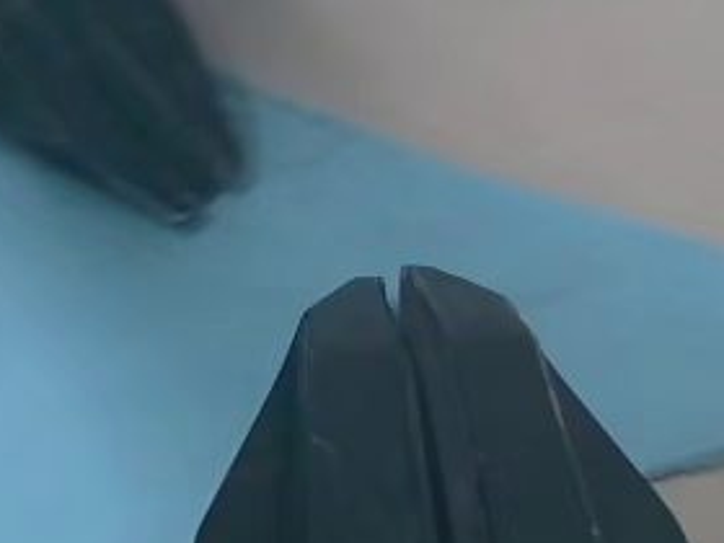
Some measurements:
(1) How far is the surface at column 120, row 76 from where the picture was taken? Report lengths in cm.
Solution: 11.0 cm
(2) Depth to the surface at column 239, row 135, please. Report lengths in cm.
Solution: 12.4 cm
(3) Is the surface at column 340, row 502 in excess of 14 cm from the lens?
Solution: Nope
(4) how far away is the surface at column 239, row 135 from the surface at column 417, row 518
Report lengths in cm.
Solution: 7.0 cm
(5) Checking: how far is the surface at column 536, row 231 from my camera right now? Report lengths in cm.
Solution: 11.2 cm
